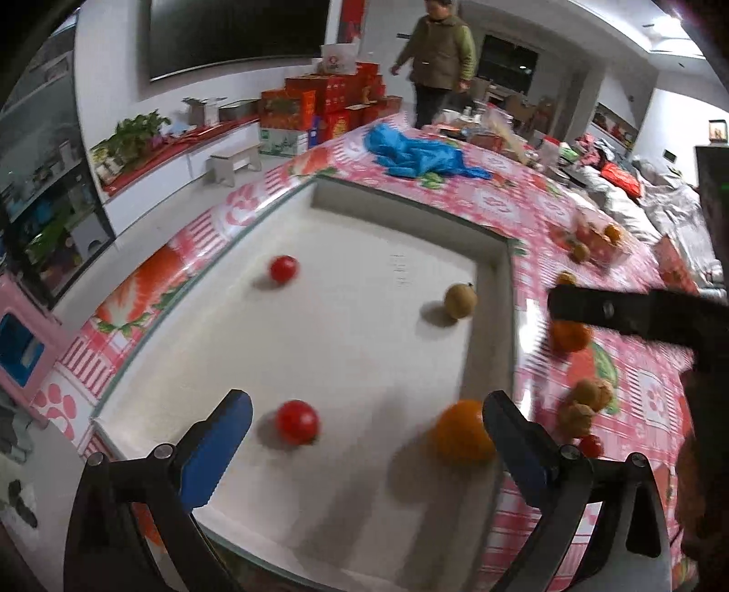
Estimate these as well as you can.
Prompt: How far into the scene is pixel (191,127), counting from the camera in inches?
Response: 46.7 in

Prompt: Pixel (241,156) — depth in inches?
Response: 52.8 in

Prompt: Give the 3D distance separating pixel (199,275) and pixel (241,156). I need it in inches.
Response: 62.9 in

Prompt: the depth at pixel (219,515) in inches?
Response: 4.1 in

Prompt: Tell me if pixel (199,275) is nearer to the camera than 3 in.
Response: No

